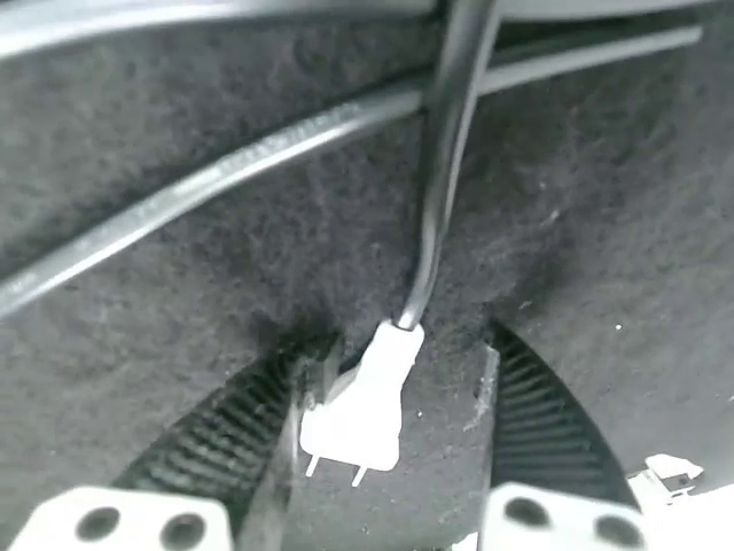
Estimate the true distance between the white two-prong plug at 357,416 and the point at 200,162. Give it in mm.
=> Approximately 78 millimeters.
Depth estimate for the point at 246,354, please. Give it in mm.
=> It's about 114 millimeters away.
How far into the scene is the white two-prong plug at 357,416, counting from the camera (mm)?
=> I'd estimate 131 millimeters.
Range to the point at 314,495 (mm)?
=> 180 millimeters, roughly.
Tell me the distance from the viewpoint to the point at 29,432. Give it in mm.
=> The depth is 115 millimeters.
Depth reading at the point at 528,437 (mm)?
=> 92 millimeters or so.
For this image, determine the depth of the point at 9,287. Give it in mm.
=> Roughly 83 millimeters from the viewpoint.
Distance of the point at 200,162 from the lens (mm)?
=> The camera is 77 millimeters from the point at 200,162.
